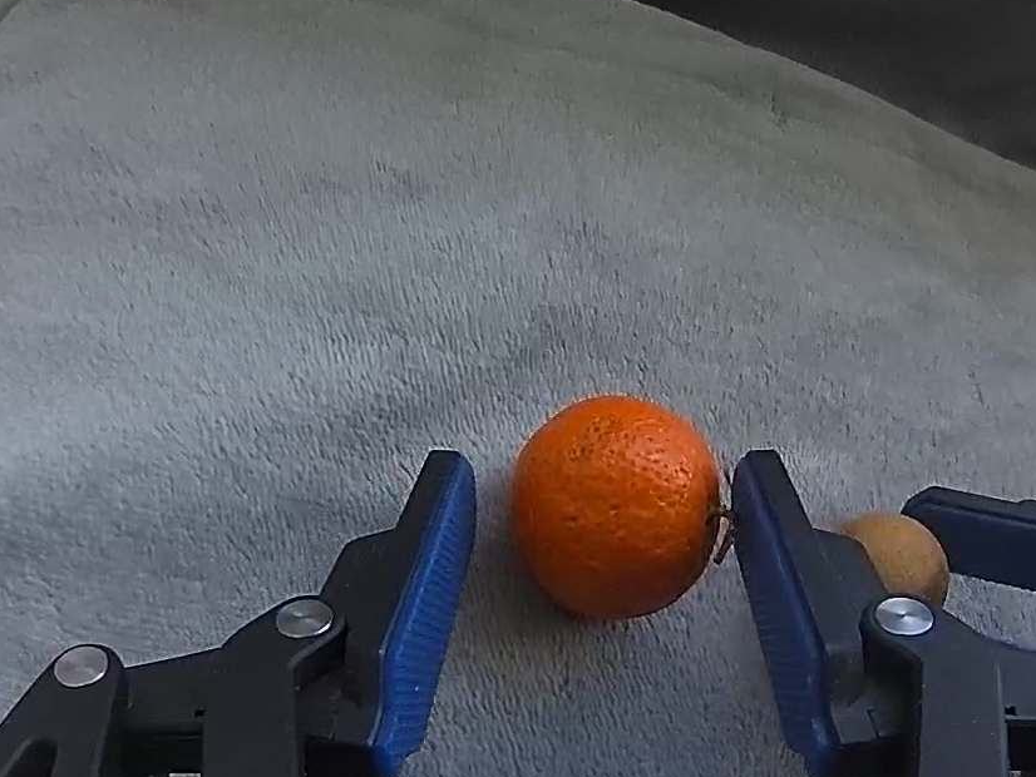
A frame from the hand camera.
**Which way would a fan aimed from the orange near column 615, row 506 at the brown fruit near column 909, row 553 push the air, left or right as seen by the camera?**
right

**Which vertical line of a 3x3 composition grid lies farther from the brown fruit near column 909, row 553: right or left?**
left

